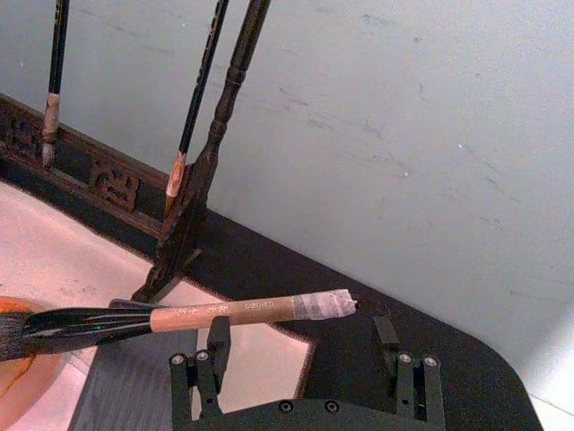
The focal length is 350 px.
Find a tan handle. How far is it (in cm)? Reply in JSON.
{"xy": [267, 310], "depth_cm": 19.3}
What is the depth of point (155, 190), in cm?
30.7
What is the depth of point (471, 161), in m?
0.38
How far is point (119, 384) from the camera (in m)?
0.19
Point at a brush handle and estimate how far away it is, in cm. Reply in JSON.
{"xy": [317, 305], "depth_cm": 19.0}
